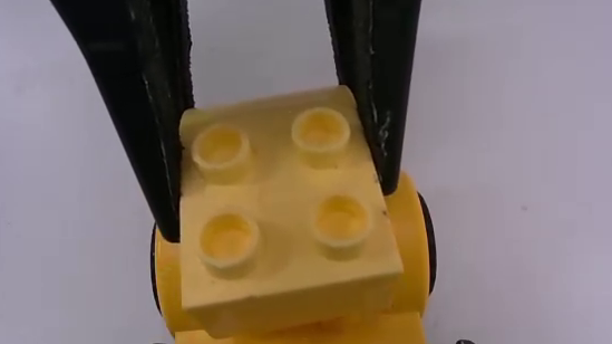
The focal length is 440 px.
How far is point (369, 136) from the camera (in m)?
0.08
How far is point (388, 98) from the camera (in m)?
0.07
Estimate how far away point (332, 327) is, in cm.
8.7
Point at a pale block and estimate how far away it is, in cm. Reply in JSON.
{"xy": [287, 203], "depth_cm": 7.4}
